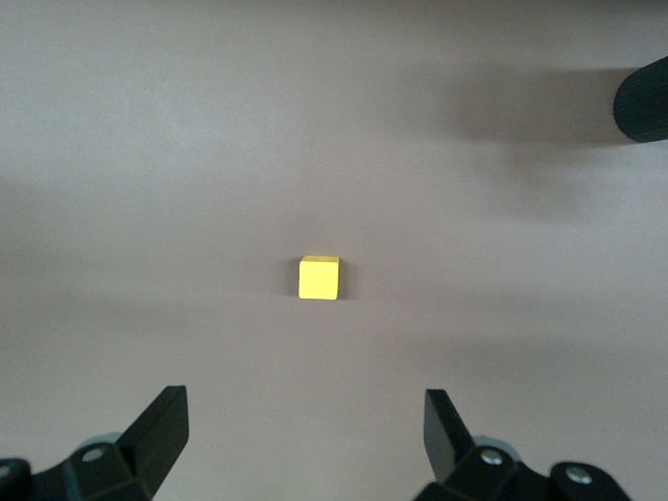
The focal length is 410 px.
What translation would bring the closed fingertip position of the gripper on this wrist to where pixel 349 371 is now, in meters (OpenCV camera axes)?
(0.029, 0.115, 0.428)

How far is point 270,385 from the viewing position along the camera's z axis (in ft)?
1.969

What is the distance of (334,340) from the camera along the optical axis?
58.6cm

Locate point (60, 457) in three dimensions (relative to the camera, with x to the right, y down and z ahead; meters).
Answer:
(-0.437, 0.325, 0.632)

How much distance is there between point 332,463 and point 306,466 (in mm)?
40

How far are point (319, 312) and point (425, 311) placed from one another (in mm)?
150

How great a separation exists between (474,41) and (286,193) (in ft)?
1.039

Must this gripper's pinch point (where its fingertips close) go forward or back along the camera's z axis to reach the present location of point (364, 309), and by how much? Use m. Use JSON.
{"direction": "forward", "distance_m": 0.414}

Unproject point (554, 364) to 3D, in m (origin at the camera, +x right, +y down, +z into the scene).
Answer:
(0.314, 0.162, 0.578)

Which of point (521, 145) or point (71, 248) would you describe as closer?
point (521, 145)

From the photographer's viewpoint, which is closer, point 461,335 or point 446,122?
point 446,122

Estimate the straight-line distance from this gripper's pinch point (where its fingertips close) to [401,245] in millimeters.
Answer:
417

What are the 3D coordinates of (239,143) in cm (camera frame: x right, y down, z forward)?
(-13.3, -14.9, 55.1)

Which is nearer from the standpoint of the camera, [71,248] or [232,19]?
[232,19]

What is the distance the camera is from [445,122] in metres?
0.536

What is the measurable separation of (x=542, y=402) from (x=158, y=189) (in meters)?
0.632

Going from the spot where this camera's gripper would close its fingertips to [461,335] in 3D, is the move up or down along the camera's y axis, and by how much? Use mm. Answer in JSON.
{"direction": "down", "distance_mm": 60}

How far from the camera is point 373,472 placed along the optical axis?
0.613m

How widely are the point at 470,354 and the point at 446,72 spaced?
0.390m

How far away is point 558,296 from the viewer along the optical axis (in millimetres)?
564

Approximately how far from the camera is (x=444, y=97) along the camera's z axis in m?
0.532

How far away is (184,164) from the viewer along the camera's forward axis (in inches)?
21.98

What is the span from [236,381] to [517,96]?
560 millimetres

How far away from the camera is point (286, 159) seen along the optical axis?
552 millimetres

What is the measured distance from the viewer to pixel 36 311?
1.962ft
